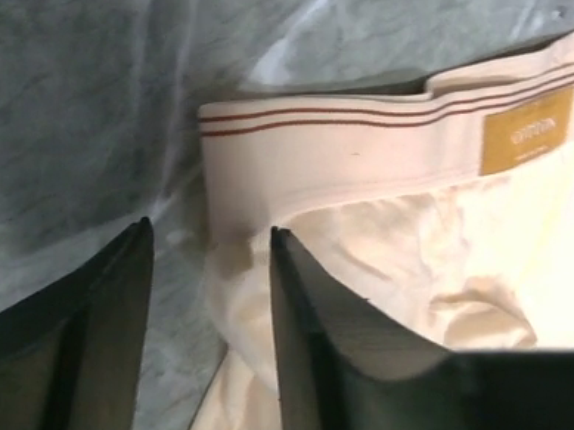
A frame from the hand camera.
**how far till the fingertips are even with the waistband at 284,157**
Approx. 2.8 cm

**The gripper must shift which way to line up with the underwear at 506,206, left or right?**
Right

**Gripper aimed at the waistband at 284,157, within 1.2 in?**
Yep

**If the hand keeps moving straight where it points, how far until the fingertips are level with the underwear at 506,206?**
Approx. 6.5 cm

